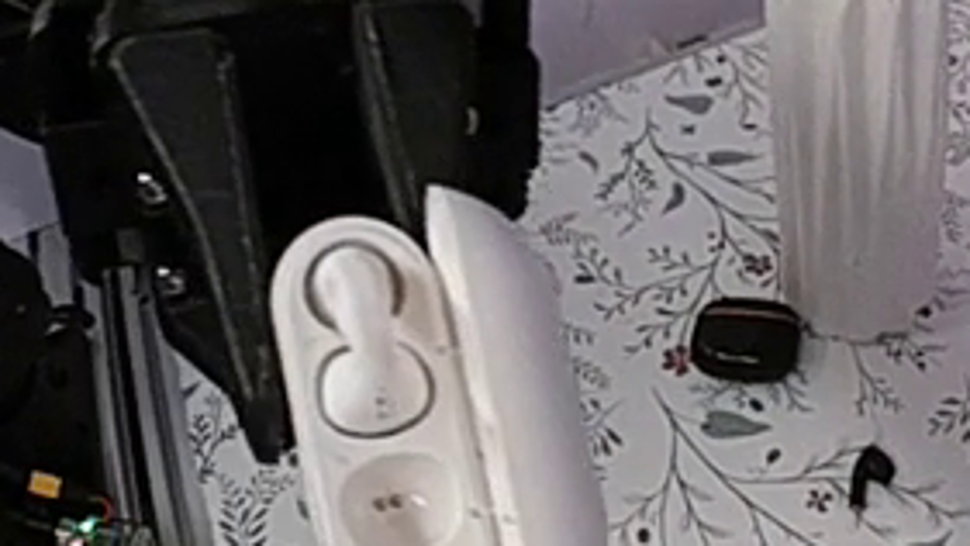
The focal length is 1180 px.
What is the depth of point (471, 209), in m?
0.16
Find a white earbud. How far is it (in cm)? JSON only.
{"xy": [377, 392], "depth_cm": 15.4}
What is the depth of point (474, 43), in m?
0.21
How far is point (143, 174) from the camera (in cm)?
20.4
